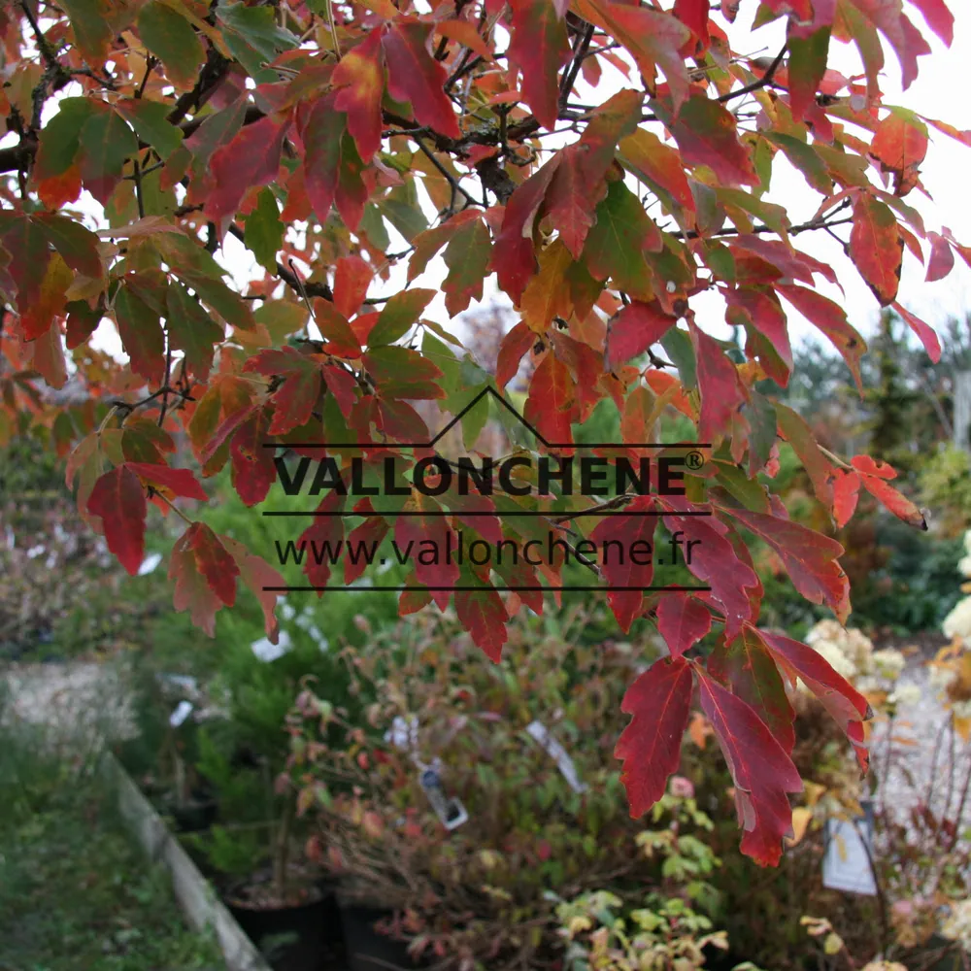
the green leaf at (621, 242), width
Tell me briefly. Roughly 2.9 cm.
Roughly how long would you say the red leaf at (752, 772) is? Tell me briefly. Estimated 8.0 cm.
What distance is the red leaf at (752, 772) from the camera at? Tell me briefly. It's 54.3 cm away.
